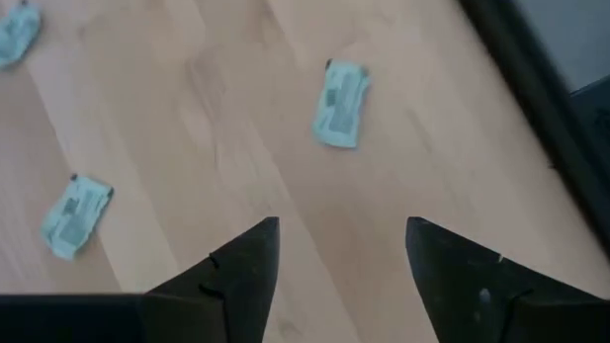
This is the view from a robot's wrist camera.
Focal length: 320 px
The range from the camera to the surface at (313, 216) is 0.22 m.
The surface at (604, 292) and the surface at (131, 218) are 0.31 m apart.
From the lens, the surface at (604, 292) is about 0.19 m away.
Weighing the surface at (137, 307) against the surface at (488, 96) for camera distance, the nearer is the surface at (137, 307).
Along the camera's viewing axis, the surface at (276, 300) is 0.22 m out.
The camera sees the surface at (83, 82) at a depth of 0.25 m.
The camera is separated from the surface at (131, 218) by 0.23 m.
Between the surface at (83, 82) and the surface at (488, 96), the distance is 0.29 m.
